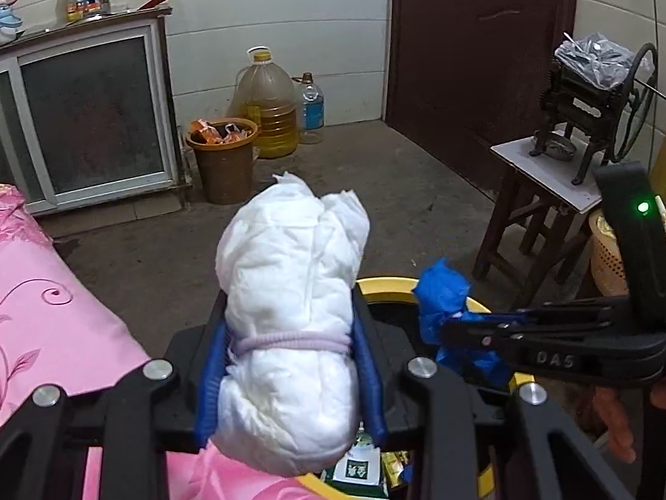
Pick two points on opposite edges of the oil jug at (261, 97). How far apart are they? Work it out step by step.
Physical size ≈ 51.2 cm
Opposite edges: (260, 46), (264, 157)
Size in the image = √((264 - 260)² + (157 - 46)²) = 111 px
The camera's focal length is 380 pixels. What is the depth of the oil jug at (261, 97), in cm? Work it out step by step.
Depth = focal length · physical size / size in the image = 380 · 51.2 / 111 = 175.3 cm
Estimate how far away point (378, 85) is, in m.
2.021
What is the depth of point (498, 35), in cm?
116.1
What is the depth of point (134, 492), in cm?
4.4
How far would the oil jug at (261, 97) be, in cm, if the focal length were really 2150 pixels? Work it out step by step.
Depth = focal length · physical size / size in the image = 2150 · 51.2 / 111 = 991.7 cm
